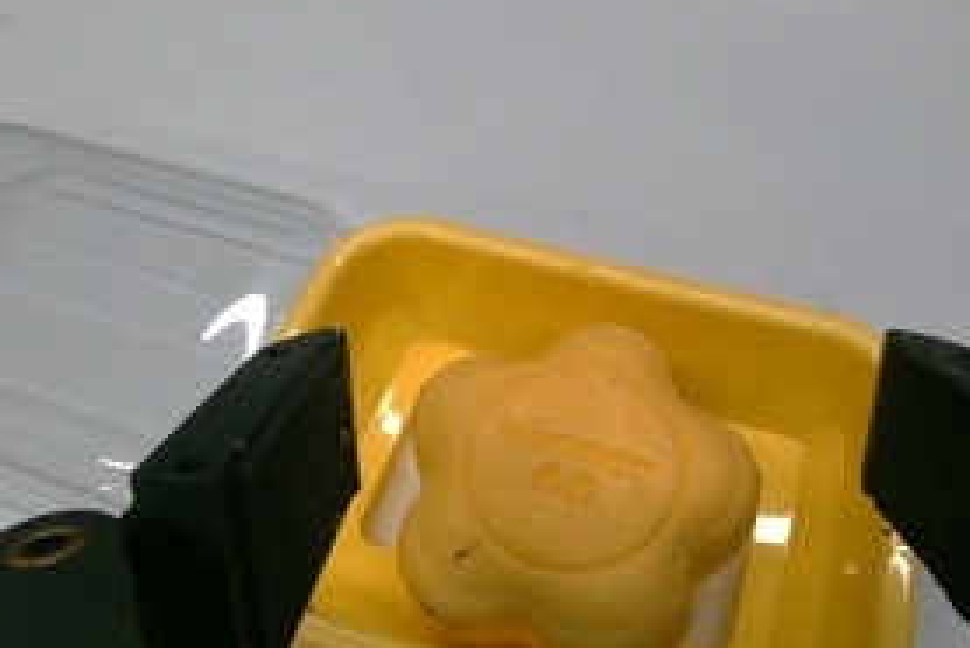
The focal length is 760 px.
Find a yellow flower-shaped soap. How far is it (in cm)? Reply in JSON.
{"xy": [586, 506], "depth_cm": 12.5}
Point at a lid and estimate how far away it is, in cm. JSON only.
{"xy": [57, 285], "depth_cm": 21.1}
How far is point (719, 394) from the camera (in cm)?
17.0
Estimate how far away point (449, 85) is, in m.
0.25
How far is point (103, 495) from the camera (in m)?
0.18
